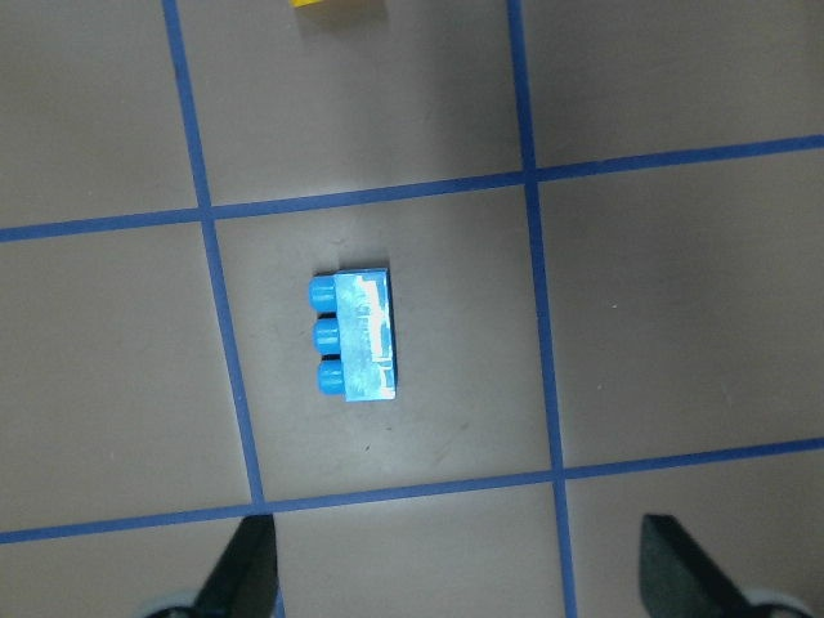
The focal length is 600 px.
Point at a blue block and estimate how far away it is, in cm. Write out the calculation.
Pixel: (355, 372)
Edge pixels: (348, 272), (358, 400)
Apparent size = √((358 - 348)² + (400 - 272)²) = 128 px
Actual size ≈ 9.3 cm
Distance from the camera = focal length · actual size / apparent size = 600 · 9.3 / 128 = 43.6 cm
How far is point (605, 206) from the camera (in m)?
0.445
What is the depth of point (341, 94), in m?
0.428
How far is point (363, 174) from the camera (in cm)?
43.8
